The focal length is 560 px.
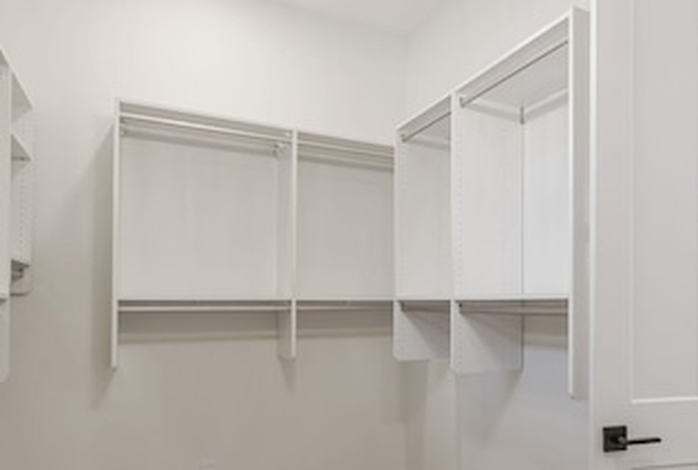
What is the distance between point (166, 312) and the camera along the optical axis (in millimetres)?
3158

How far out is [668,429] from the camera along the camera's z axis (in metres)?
1.38

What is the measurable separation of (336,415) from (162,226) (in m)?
1.42

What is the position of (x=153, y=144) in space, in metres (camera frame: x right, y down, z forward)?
(-0.93, -0.44, 3.23)

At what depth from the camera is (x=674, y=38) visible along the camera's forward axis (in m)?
1.51

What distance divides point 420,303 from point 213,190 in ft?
4.23

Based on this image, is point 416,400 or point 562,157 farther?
point 416,400

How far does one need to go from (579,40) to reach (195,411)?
2624 mm

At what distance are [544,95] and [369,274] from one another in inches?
61.5

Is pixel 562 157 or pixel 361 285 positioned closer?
pixel 562 157

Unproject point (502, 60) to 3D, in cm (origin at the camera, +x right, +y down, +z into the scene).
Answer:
(59, -65, 212)

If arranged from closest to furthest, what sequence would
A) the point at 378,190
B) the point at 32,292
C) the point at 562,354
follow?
the point at 562,354
the point at 32,292
the point at 378,190

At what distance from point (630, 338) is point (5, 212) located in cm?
228

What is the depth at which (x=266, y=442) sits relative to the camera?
3.27m

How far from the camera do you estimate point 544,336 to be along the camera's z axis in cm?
231

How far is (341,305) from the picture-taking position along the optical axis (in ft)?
10.4

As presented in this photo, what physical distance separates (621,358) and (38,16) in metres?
3.07

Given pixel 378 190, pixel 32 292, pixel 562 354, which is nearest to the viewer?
pixel 562 354

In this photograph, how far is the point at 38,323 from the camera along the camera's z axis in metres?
3.02

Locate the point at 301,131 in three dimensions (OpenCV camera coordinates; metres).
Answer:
(-0.20, -0.53, 3.14)

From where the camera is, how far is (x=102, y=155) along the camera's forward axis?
319 centimetres

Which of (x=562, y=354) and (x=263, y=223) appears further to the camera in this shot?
(x=263, y=223)

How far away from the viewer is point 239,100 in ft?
11.3
